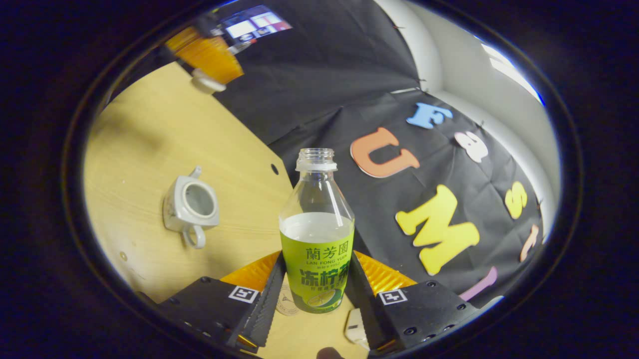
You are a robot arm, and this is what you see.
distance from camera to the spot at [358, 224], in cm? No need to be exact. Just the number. 63
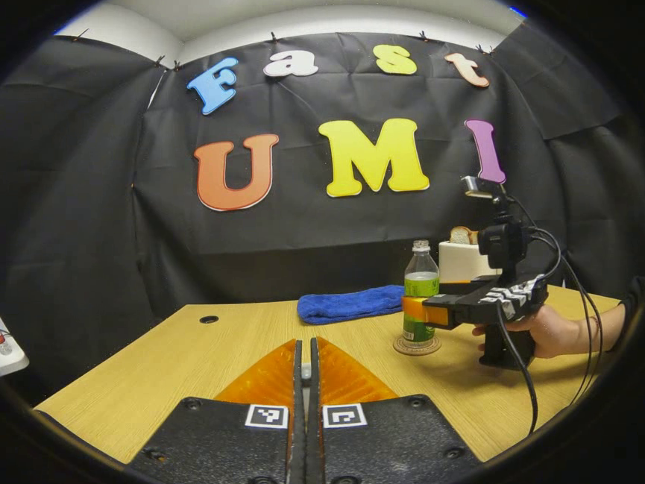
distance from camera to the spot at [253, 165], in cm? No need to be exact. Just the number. 72
